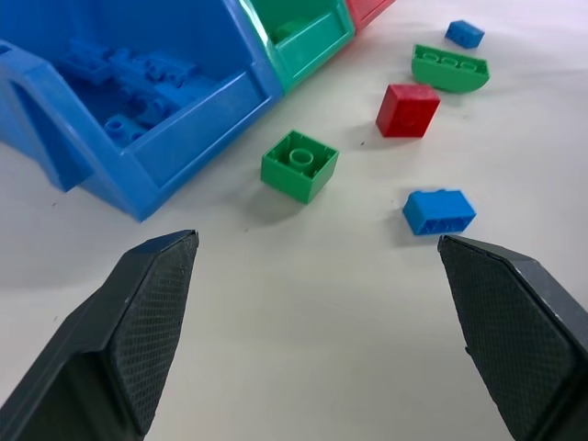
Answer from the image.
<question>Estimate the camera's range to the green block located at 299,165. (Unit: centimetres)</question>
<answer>roughly 19.8 centimeters</answer>
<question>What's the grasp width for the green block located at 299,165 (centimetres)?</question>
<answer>roughly 3.6 centimeters</answer>
